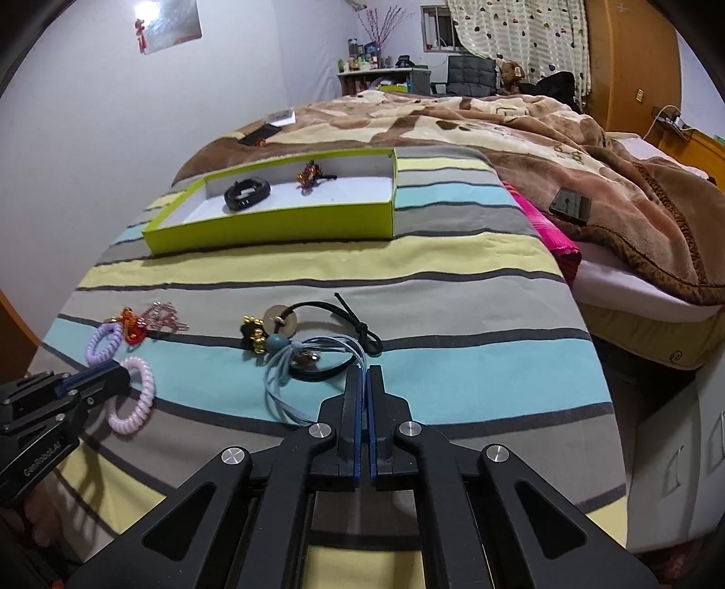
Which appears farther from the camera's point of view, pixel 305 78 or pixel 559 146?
pixel 305 78

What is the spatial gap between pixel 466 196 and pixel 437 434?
0.248 metres

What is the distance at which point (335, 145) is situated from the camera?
619mm

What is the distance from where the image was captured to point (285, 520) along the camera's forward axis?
0.146 feet

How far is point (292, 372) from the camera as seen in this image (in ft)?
0.477

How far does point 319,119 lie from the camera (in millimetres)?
890

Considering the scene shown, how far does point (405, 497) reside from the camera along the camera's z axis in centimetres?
9.5

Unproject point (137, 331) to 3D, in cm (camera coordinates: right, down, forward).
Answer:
(-18.0, 2.2, 17.0)

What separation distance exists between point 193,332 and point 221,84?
1.864 m

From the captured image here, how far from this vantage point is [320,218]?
0.211 metres

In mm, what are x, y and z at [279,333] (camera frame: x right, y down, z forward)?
(-48, 17, 159)

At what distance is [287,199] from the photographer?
11.49 inches

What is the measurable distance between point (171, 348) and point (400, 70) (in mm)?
2606

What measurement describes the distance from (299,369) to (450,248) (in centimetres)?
13.8

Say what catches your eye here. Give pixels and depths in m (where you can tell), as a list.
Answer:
- phone [570, 205]: 0.392 m
- grey-blue cord hair tie [285, 364]

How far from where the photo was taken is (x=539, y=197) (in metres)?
0.403

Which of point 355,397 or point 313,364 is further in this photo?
point 313,364

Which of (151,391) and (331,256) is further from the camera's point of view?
(331,256)
